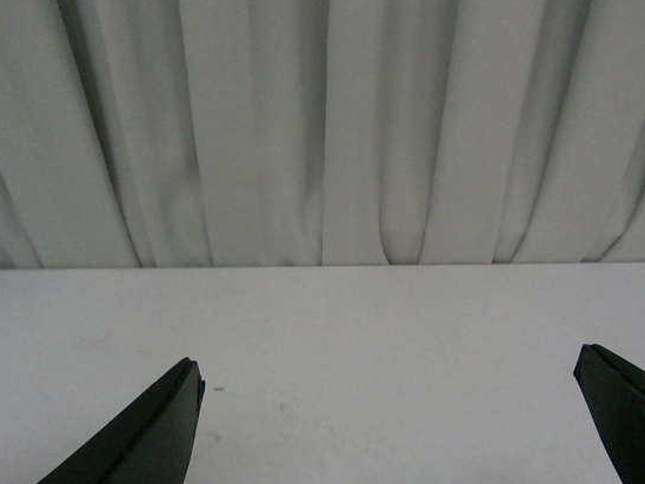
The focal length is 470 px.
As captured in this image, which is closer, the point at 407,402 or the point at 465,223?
the point at 407,402

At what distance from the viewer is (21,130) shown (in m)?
0.494

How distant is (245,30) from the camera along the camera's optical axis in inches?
17.46

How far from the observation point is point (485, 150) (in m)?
0.505

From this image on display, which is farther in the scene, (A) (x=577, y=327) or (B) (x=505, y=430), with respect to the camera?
(A) (x=577, y=327)

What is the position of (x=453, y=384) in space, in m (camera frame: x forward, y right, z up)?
(0.435, 0.124, -0.134)

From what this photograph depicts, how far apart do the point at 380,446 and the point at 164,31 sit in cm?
43.1

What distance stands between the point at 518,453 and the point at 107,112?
1.679 feet

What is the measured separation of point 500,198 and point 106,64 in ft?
1.454

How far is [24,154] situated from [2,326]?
0.196 metres

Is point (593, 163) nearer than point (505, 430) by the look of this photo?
No

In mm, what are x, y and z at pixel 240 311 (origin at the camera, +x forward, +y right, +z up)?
(553, -96, -82)

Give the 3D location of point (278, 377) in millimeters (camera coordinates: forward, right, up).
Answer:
(447, -42, -130)

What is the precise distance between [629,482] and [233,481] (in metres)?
0.326

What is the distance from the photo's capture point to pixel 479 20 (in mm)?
428

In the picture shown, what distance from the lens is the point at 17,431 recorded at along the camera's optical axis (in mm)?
399

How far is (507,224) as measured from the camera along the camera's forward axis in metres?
0.574

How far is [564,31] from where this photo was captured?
0.469m

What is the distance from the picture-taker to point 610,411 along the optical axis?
0.284 feet

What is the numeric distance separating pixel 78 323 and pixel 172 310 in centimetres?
10.5

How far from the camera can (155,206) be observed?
0.552 metres
